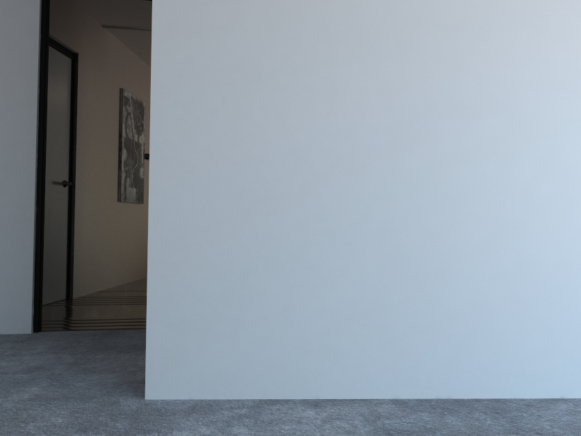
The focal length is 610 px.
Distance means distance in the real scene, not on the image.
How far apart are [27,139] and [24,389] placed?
175cm

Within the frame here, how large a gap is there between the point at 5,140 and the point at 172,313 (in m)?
2.02

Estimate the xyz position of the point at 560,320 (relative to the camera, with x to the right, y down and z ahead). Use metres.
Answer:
(1.01, 0.39, 2.22)

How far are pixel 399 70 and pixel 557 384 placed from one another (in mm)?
1314

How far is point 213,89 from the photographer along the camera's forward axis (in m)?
2.31

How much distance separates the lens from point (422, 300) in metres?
2.25

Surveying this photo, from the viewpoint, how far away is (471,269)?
7.36 feet

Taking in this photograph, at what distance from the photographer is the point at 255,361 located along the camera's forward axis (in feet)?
7.52

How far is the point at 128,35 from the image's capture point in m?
6.19

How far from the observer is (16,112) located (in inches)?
146

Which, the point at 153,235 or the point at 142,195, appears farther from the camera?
the point at 142,195

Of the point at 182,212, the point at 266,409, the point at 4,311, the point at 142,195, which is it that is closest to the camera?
the point at 266,409

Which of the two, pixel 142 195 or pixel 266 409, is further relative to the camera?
pixel 142 195

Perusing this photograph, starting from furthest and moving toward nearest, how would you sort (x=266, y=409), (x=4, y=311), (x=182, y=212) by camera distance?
(x=4, y=311)
(x=182, y=212)
(x=266, y=409)

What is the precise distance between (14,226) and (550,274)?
117 inches

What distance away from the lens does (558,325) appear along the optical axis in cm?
222

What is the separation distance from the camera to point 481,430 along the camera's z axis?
1.89 meters

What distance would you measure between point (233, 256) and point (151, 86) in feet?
2.30

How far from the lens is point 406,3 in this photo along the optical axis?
89.2 inches

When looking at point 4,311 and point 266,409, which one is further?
point 4,311

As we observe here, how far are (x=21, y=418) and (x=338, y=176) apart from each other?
1.34 metres

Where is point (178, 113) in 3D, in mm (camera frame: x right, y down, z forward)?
(-413, -390, 2319)

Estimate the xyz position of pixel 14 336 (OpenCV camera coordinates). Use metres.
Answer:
(-1.55, 0.66, 3.64)
